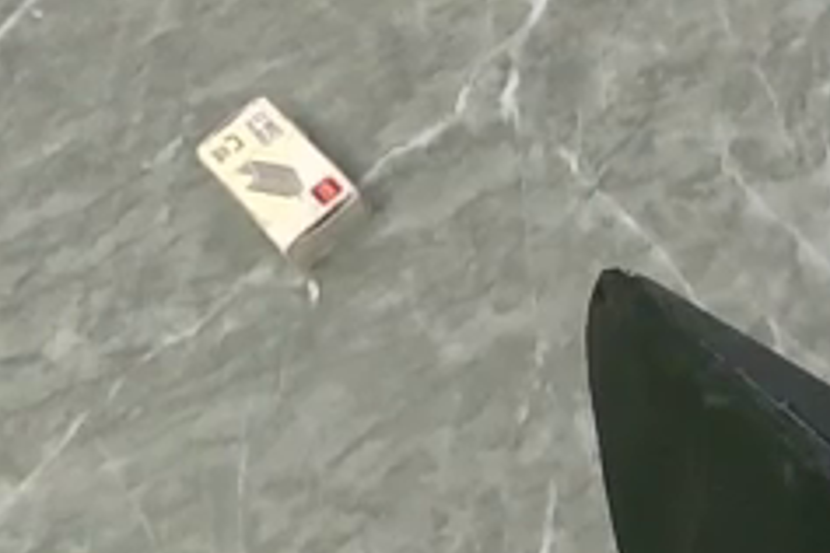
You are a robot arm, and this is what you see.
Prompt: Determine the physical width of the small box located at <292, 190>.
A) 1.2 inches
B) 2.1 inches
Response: A

